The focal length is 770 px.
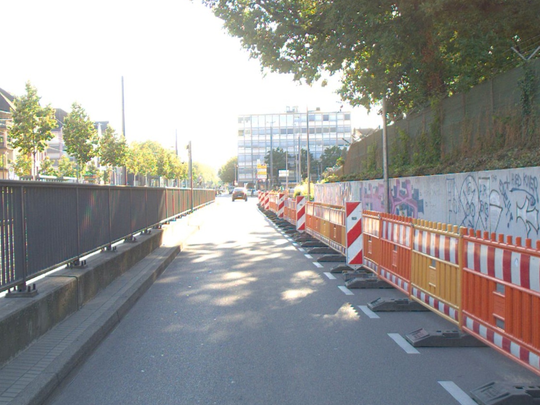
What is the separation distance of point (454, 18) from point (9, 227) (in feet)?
52.8

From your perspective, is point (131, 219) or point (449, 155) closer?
point (131, 219)

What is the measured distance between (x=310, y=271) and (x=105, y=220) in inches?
172

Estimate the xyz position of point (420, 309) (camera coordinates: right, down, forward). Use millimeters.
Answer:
(1891, 1290, 9760)

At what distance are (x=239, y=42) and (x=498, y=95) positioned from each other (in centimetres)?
1695

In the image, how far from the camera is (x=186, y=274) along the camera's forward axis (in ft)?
45.1

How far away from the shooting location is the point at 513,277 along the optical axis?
6514 millimetres

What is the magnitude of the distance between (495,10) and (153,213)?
10.9 m

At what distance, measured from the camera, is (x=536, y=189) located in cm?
1275

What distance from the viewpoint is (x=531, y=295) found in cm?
612

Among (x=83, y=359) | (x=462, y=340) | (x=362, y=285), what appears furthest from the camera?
(x=362, y=285)

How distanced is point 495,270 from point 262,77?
27.9 metres

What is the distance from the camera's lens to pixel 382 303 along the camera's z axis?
9711 millimetres

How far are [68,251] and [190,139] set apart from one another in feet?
81.8

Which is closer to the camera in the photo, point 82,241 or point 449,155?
point 82,241

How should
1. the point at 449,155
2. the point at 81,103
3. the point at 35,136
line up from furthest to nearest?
the point at 81,103
the point at 35,136
the point at 449,155

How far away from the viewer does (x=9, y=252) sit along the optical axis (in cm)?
658

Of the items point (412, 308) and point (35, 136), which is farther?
point (35, 136)

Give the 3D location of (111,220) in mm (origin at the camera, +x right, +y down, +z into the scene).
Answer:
(-2484, 278, 12043)

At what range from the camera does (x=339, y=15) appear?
21.5 m

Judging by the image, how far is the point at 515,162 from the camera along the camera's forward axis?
14.2 m

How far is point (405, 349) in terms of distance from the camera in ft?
24.2

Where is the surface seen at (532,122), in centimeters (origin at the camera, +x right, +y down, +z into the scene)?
(576, -168, 1699)
